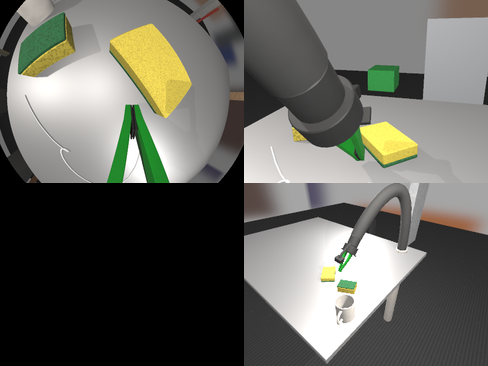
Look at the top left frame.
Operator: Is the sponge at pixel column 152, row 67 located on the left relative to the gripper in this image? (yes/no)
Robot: no
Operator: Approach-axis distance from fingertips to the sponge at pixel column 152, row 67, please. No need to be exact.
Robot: Around 2 cm forward.
